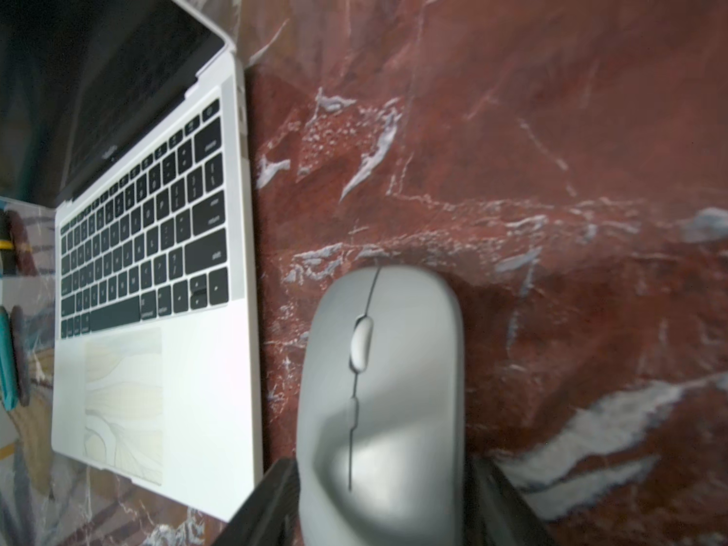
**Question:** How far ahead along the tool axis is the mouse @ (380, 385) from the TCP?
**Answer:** 9mm

